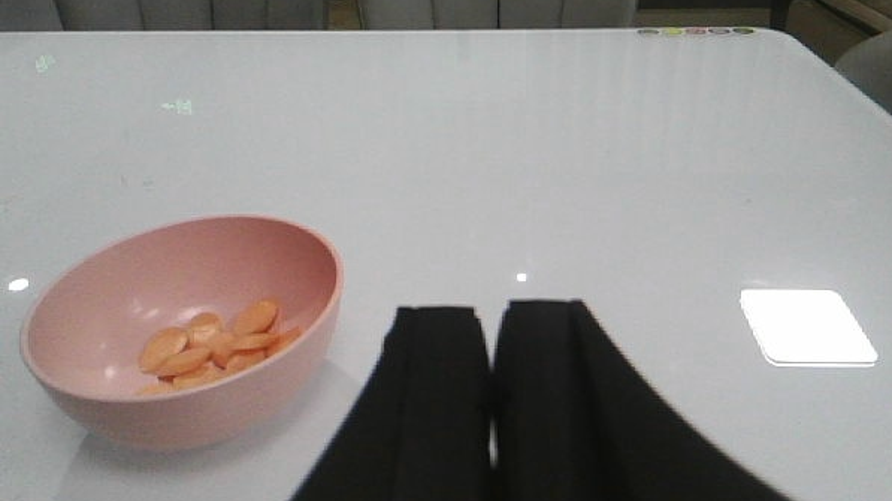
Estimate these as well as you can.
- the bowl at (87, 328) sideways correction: Left: 0.176 m
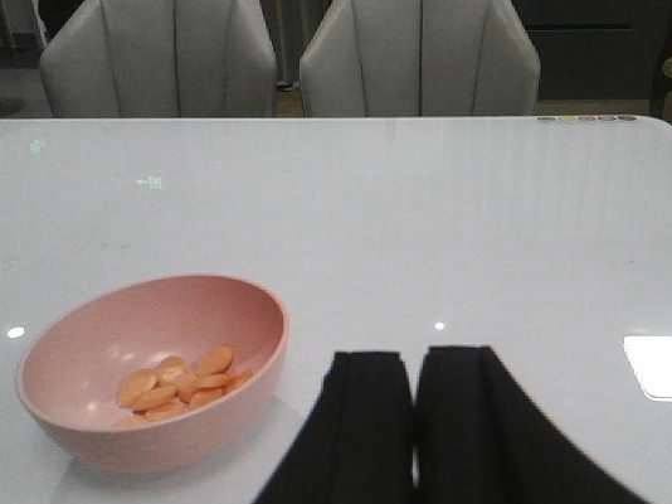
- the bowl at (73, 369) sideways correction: Left: 0.175 m
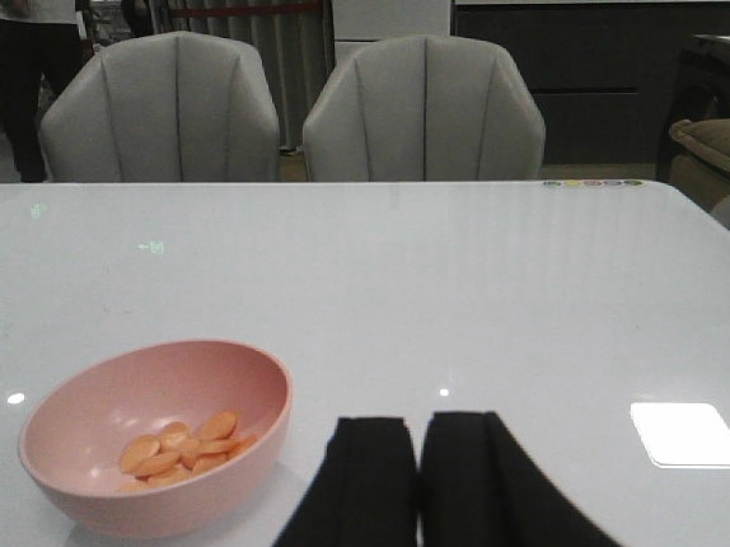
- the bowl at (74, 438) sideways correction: Left: 0.176 m
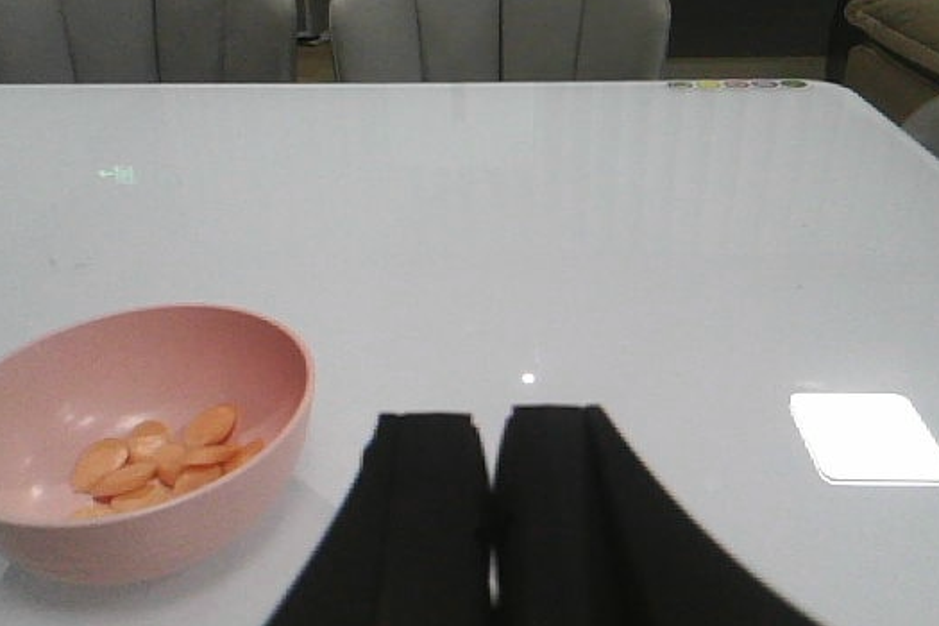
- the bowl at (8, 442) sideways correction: Left: 0.176 m
